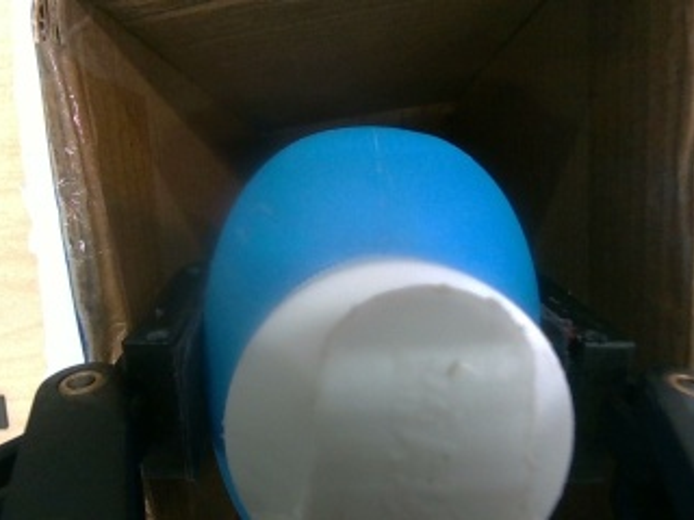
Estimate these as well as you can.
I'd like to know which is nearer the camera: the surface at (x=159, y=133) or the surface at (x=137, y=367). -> Depth-wise, of the surface at (x=159, y=133) and the surface at (x=137, y=367), the nearer is the surface at (x=137, y=367).
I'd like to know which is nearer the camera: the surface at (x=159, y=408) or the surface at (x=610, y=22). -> Depth-wise, of the surface at (x=159, y=408) and the surface at (x=610, y=22), the nearer is the surface at (x=159, y=408).
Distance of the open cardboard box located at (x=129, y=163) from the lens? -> The distance from the camera to the open cardboard box located at (x=129, y=163) is 3.4 inches.
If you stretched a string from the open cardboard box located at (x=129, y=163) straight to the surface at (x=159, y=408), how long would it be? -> The 3D distance between the open cardboard box located at (x=129, y=163) and the surface at (x=159, y=408) comes to 1.8 inches.
